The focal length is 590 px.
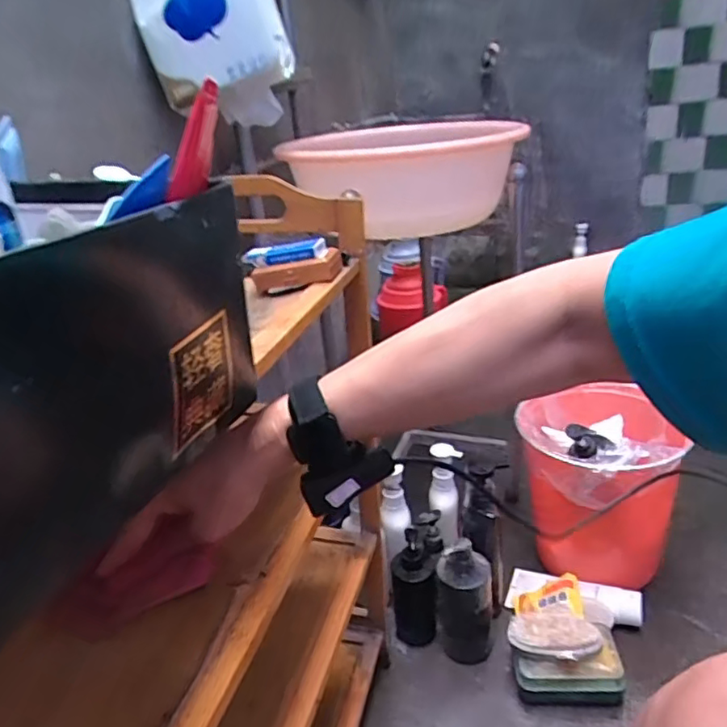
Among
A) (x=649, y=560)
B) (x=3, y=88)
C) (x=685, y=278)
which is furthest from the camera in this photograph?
(x=649, y=560)

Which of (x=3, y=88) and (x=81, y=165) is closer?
(x=3, y=88)

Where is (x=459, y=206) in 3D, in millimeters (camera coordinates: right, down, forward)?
(147, -241, 907)

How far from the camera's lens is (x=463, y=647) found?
0.87 m

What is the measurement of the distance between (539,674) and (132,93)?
908 mm

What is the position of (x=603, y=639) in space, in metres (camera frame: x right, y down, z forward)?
(0.324, 0.372, 0.798)

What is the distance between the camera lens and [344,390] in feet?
1.28

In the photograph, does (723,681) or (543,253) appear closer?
(723,681)

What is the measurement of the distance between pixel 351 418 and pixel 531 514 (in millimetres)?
824

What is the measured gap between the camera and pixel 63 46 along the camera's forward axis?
0.64m

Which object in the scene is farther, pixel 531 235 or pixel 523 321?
pixel 531 235

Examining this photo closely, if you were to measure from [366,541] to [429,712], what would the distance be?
272 mm

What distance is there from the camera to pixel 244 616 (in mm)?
421

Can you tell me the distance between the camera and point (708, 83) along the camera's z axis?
75.57 inches

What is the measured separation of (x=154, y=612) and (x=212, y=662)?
6.3cm

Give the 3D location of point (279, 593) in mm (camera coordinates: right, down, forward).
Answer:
(-62, 172, 441)

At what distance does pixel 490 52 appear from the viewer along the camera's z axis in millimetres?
1715

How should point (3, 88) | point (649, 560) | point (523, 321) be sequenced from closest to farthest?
point (523, 321) → point (3, 88) → point (649, 560)

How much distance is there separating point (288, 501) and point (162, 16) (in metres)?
0.59

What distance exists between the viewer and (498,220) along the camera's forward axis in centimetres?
96.9

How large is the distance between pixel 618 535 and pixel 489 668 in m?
0.29

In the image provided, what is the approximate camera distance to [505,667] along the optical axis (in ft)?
2.81

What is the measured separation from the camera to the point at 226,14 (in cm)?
69.1
